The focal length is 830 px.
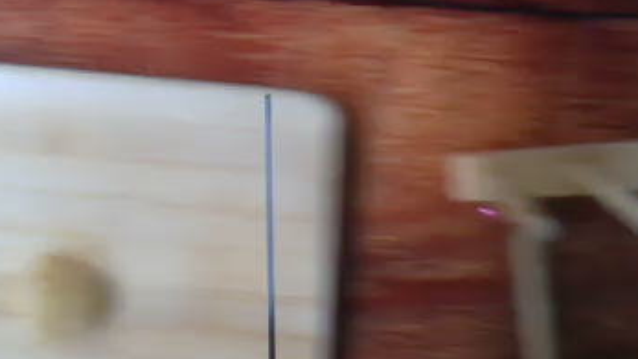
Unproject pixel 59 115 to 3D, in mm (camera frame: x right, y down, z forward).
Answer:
(-121, -30, 383)

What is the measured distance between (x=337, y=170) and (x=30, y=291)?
0.507 ft

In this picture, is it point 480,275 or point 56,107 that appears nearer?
point 56,107

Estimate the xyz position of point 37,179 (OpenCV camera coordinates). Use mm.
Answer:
(-133, 0, 388)

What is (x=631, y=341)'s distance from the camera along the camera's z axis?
1.379ft

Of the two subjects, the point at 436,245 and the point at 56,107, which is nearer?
the point at 56,107

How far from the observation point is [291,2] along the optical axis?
1.283ft

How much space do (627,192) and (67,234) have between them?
269 mm

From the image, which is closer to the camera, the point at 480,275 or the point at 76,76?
the point at 76,76

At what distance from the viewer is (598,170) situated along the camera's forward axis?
1.299ft

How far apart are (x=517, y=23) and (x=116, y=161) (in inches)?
7.83

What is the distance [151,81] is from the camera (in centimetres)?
38.3

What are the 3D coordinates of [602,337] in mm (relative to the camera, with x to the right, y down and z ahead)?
(141, 79, 420)

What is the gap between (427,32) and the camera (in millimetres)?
394

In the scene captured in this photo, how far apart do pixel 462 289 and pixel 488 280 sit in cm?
1.3

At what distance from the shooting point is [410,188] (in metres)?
0.41

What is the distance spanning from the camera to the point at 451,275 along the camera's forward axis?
16.33 inches

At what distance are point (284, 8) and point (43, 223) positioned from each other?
153mm

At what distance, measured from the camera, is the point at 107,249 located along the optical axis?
39.4 centimetres

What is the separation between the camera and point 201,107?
1.256 ft

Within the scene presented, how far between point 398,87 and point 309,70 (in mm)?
43
